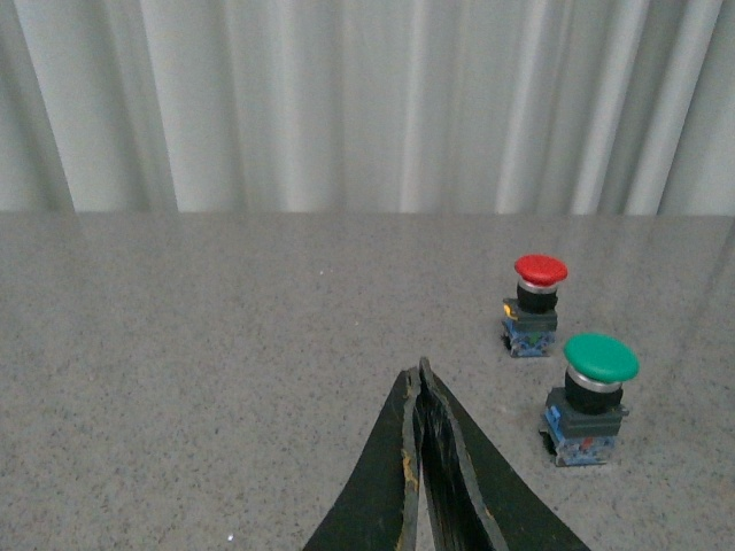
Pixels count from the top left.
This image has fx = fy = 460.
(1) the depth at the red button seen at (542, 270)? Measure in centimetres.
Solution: 33.6 centimetres or so.
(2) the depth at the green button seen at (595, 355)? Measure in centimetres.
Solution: 24.9 centimetres or so.
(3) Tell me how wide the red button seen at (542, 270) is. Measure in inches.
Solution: Close to 1.4 inches.
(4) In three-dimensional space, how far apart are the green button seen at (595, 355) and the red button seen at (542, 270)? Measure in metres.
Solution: Somewhere around 0.100 metres.
